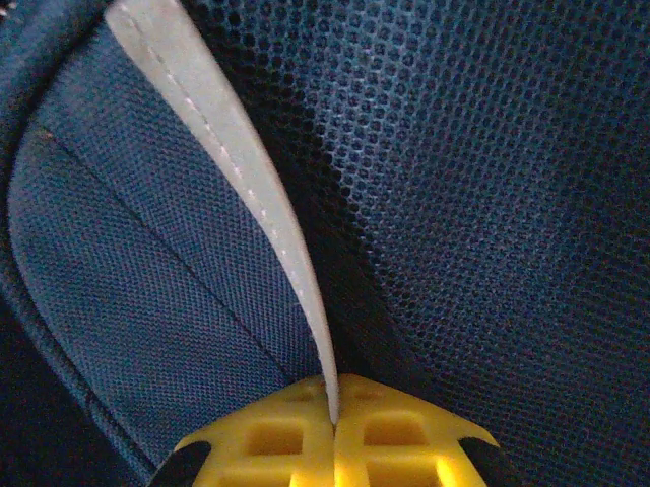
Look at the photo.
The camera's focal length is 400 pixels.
Give me the range from the camera to the spot at pixel column 265, row 203. Tell me briefly.
Its depth is about 2.7 inches.
Estimate how far from the lens the spot at pixel column 632, row 264 is. Tell me briefly.
Estimated at 3.4 inches.
Can you tell how far the spot at pixel column 296, row 411 is from the camera? Tell me briefly.
About 2.9 inches from the camera.
Camera distance of the spot at pixel column 165, row 309? Tell me briefly.
The spot at pixel column 165, row 309 sits about 3.5 inches away.
